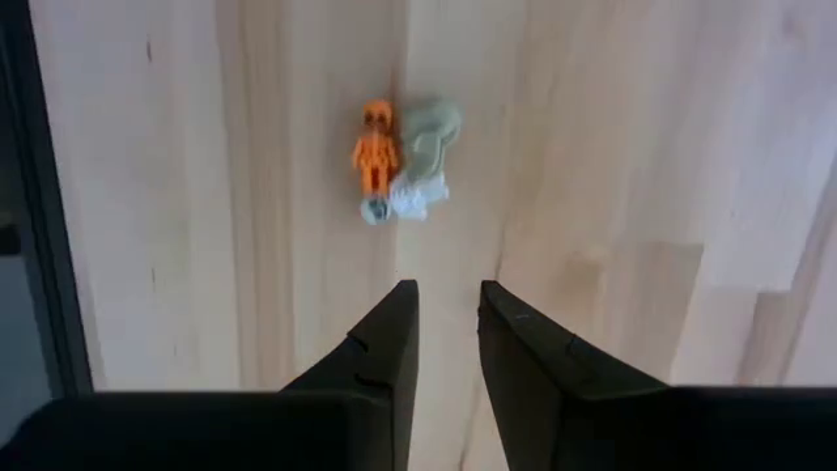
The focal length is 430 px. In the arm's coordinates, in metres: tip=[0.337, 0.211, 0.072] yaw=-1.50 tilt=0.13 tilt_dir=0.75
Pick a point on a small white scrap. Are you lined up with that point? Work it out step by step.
Small white scrap: pixel (413, 199)
Where the gripper would land: (456, 233)
Offset right in the image ≈ -0.017 m
Offset up in the image ≈ 0.017 m
Image right, in the arm's axes = (cos(yaw), sin(yaw)) = (cos(-1.50), sin(-1.50)) = (0.071, -0.997)
Image up, in the arm's axes = (-sin(yaw), cos(yaw)) = (0.997, 0.071)
Move = offset right * image right + offset up * image up = -0.017 * (0.071, -0.997) + 0.017 * (0.997, 0.071) = (0.016, 0.018) m
New position = tip + move = (0.337, 0.211) + (0.016, 0.018) = (0.353, 0.229) m
Length of the move = sqrt(0.016^2 + 0.018^2) = 0.024 m
Lined up (within 0.02 m)? 0.024 >= 0.02, so no
